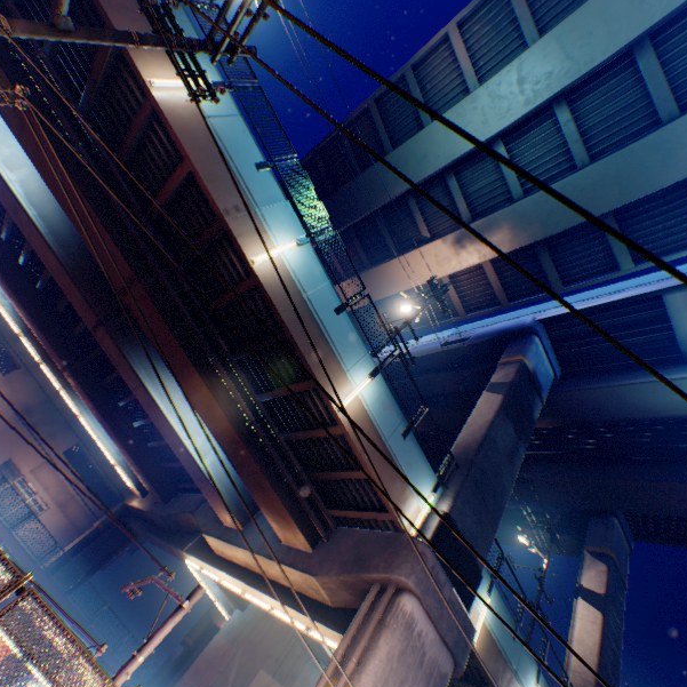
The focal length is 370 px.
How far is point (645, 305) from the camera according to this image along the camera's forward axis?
19608 millimetres

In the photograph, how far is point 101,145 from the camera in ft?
36.6

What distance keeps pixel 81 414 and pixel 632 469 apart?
38.7 m

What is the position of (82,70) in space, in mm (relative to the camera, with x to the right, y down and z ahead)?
(-7805, -8179, 10843)

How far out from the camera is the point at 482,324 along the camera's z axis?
26722 mm

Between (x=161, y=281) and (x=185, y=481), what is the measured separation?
1883 centimetres

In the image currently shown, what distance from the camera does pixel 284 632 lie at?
23.7 metres

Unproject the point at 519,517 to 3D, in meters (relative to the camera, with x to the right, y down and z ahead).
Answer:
(13.64, 13.47, 28.57)

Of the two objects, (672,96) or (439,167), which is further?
(439,167)

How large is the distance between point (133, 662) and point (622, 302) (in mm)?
24232

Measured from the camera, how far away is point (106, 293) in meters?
15.6

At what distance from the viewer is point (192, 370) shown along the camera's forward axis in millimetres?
12274

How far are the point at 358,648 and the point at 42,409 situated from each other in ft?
142

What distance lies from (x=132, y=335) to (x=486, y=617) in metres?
18.4

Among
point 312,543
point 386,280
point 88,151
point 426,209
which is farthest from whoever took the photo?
point 386,280

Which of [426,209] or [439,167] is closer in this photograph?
[439,167]

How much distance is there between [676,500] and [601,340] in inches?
404

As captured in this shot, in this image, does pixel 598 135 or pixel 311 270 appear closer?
pixel 311 270

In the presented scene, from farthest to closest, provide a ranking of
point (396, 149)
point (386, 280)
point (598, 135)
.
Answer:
point (386, 280) > point (396, 149) > point (598, 135)

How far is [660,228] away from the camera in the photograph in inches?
664

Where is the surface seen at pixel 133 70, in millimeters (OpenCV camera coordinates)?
(-5410, -7023, 9334)

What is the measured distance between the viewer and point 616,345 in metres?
2.74

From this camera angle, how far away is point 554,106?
54.2ft
